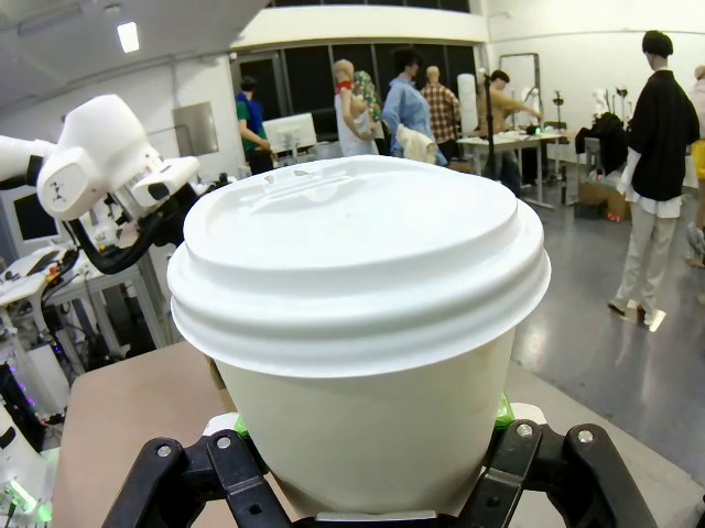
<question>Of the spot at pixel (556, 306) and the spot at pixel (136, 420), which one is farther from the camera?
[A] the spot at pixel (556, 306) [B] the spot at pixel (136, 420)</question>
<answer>A</answer>
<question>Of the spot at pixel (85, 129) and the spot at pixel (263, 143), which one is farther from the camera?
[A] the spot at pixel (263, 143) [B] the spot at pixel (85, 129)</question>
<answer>A</answer>
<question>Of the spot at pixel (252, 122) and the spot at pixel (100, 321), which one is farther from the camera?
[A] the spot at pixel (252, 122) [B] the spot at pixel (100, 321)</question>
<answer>A</answer>
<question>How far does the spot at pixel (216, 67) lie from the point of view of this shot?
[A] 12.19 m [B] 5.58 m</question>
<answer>B</answer>
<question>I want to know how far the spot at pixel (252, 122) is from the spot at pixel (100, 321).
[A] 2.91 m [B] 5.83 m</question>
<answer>A</answer>
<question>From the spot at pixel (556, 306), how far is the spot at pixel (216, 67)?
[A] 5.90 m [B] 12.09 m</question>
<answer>A</answer>
